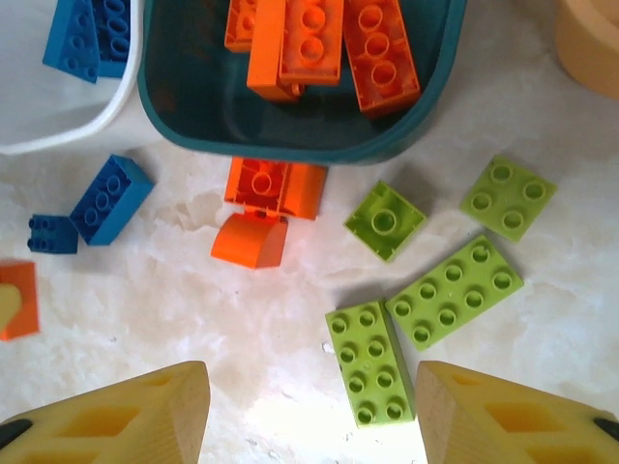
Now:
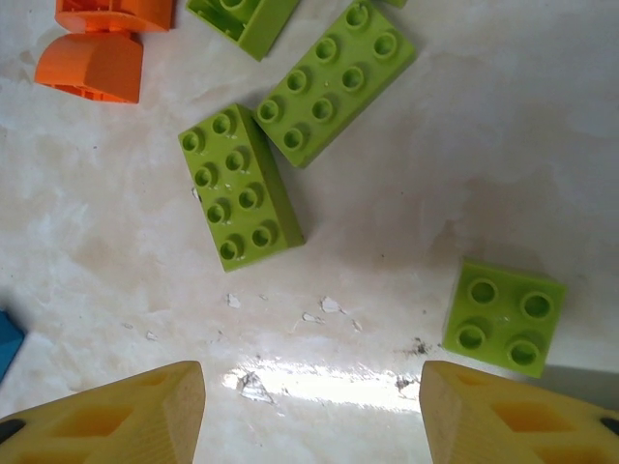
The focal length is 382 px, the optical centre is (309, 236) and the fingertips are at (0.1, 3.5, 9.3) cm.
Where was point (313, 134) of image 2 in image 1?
[436, 331]
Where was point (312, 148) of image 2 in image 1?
[434, 340]
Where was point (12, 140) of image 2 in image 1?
[160, 270]
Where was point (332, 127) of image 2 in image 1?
[451, 328]
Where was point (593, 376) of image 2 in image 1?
out of view
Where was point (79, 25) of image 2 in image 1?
[241, 206]
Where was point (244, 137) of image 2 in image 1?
[383, 330]
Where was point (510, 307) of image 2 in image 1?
out of view
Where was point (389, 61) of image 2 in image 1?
[503, 292]
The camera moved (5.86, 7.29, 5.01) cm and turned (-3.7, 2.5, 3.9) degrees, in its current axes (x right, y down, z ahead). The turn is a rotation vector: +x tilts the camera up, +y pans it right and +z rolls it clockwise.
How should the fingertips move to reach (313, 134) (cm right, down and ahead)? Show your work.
In image 1: (436, 331)
Lens distortion: small
With the camera's turn undone = (436, 331) rotated by (3.7, -2.5, -3.9) degrees = (421, 296)
Parallax in y = 296 - 134 = 162 px
Pixels from centre = 296 - 236 = 60 px
Depth = (focal length * move down - pixels from centre * move ahead) / parallax = (382 * 7.29 - 60 * 5.01) / 162 = (2784.78 - 300.6) / 162 = 2484.18 / 162 = 15.3 cm
Right of the camera = (x - centre x) * depth / focal length = (313 - 309) * 15.3 / 382 = 0.2 cm
Down from the camera = (y - centre y) * depth / focal length = (134 - 236) * 15.3 / 382 = -4.1 cm
Offset = (right, down, depth) - fingertips = (0.2, -4.1, 15.3) - (0.1, 3.5, 9.3) = (0.1, -7.6, 6.0) cm
Between the fingers? no
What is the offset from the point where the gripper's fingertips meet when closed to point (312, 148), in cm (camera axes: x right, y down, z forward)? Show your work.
In image 1: (434, 340)
Lens distortion: small
With the camera's turn undone = (434, 340) rotated by (3.7, -2.5, -3.9) degrees = (420, 305)
Parallax in y = 305 - 148 = 157 px
Pixels from centre = 305 - 236 = 69 px
Depth = (focal length * move down - pixels from centre * move ahead) / parallax = (382 * 7.29 - 69 * 5.01) / 157 = (2784.78 - 345.69) / 157 = 2439.09 / 157 = 15.5 cm
Right of the camera = (x - centre x) * depth / focal length = (312 - 309) * 15.5 / 382 = 0.1 cm
Down from the camera = (y - centre y) * depth / focal length = (148 - 236) * 15.5 / 382 = -3.6 cm
Offset = (right, down, depth) - fingertips = (0.1, -3.6, 15.5) - (0.1, 3.5, 9.3) = (0.0, -7.1, 6.2) cm
Between the fingers? no
